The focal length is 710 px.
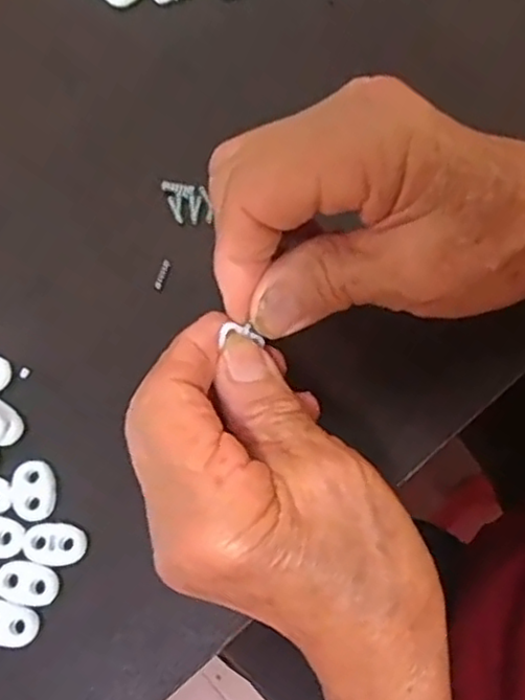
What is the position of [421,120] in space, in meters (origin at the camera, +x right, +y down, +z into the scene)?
(0.041, -0.057, 0.190)

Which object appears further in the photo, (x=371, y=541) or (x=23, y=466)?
(x=23, y=466)

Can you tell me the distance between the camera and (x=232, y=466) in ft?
0.592

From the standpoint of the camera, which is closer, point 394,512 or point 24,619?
point 394,512

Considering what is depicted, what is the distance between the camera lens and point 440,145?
188 millimetres

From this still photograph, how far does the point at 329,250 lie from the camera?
21.7 cm

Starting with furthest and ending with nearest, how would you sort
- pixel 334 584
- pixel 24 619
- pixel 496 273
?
pixel 24 619
pixel 496 273
pixel 334 584

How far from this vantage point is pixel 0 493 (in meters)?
0.268

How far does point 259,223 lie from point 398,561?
0.103 meters

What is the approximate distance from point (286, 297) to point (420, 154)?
0.059 m

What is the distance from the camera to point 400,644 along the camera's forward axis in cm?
18.7

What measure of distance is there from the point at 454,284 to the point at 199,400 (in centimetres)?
7.8

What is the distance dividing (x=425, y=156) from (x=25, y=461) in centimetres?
18.1

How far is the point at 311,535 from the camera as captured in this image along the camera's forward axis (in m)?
0.178

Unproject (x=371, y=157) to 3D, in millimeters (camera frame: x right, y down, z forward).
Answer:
(28, -48, 189)

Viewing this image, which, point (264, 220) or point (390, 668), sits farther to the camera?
point (264, 220)

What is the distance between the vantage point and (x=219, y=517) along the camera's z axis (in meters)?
0.173

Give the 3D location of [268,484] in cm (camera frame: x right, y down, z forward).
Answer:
(0.2, 3.5, 18.3)

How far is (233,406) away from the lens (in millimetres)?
216

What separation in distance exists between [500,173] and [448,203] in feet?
0.056

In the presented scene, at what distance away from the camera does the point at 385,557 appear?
18.6 centimetres

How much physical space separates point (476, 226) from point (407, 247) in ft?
0.065

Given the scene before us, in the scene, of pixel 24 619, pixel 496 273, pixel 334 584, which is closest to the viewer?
pixel 334 584
